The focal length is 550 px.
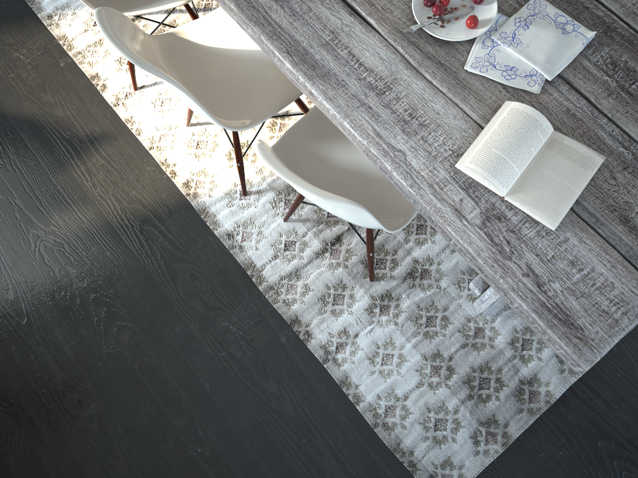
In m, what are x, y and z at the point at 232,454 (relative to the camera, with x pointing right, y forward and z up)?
(-0.28, 1.80, -0.70)

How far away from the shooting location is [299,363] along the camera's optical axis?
6.16 ft

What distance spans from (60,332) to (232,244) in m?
0.68

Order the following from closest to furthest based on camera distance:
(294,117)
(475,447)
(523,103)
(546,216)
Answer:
(546,216)
(523,103)
(475,447)
(294,117)

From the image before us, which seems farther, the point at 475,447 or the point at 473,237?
the point at 475,447

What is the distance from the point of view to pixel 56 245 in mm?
2058

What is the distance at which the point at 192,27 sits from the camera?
5.94 feet

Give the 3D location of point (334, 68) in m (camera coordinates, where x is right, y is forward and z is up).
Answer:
(0.04, 1.32, 0.41)

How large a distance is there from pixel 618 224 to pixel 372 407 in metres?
0.98

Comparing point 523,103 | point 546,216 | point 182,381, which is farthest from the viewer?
point 182,381

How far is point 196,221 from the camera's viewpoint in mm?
2062

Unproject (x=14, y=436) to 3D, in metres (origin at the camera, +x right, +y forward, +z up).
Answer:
(-1.02, 1.85, -0.66)

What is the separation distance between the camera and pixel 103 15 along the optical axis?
1404mm

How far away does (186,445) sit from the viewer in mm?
1810

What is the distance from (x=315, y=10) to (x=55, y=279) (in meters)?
1.35

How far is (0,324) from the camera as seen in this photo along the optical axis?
1.97 metres

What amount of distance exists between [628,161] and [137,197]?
1.64m

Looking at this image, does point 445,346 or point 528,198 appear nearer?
point 528,198

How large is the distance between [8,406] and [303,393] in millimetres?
1007

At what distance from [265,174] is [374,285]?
591 mm

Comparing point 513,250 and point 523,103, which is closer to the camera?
point 513,250

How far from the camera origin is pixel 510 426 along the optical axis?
1.77m

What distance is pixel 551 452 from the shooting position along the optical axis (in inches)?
68.9
